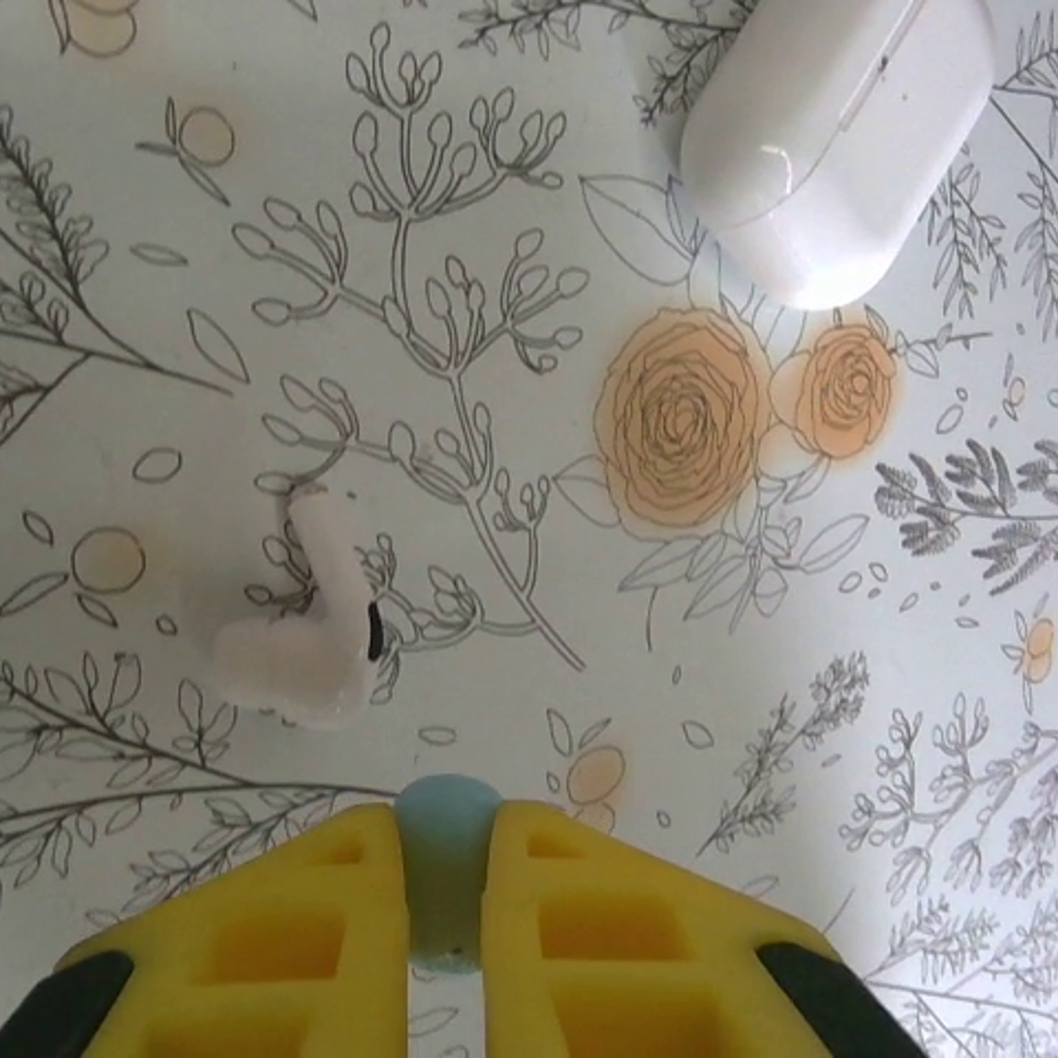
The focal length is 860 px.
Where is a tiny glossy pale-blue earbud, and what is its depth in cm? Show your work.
Location: (446, 834)
Edge pixels: (425, 967), (451, 775)
Span in the image = sqrt((451 - 425)^2 + (967 - 775)^2) = 194 px
Physical span ≈ 1.9 cm
Depth = focal length * physical span / span in the image = 860 * 1.9 / 194 = 8.4 cm
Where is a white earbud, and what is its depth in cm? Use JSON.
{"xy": [311, 629], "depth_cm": 11.5}
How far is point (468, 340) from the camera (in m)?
0.129
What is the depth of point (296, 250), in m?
0.115
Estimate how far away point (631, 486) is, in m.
0.148
